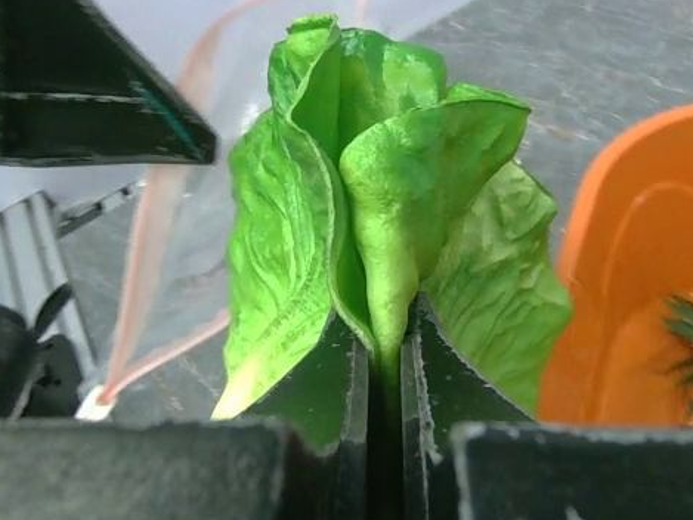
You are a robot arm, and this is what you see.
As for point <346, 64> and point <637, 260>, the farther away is point <637, 260>.
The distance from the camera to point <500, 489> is 3 centimetres.
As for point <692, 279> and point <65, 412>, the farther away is point <65, 412>.
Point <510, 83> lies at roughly 60 centimetres from the camera.
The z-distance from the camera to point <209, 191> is 26 centimetres.
